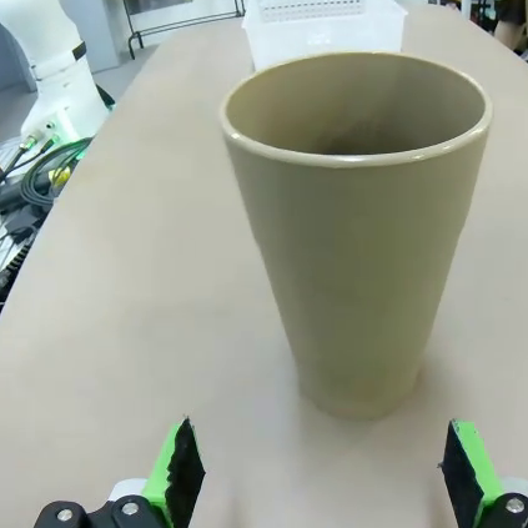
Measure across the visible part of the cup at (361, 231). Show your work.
Real size: about 7.4 cm
Opposite edges: (244, 201), (453, 255)
Size in pixels = sqrt((453 - 244)^2 + (255 - 201)^2) = 216 px
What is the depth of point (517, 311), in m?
0.266
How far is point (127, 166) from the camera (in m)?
0.424
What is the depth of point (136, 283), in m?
0.310
